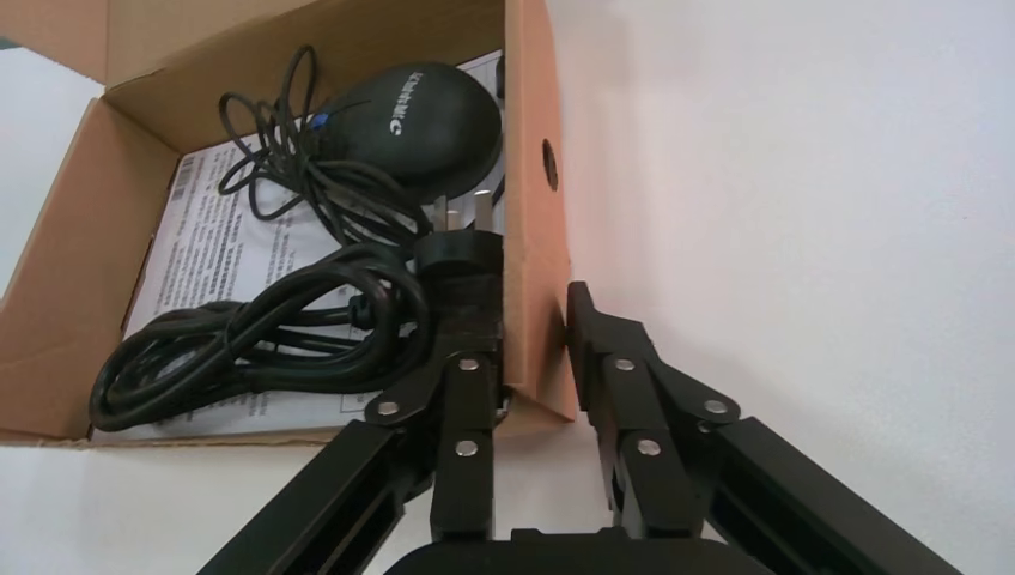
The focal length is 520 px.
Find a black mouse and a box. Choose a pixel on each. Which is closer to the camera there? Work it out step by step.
Black mouse: at (413, 122), depth ~ 20.5 cm
Box: at (181, 50), depth ~ 25.6 cm
Depths: 20.5 < 25.6
Answer: black mouse
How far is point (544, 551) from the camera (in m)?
0.065
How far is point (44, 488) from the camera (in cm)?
26.3
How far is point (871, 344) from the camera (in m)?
0.155
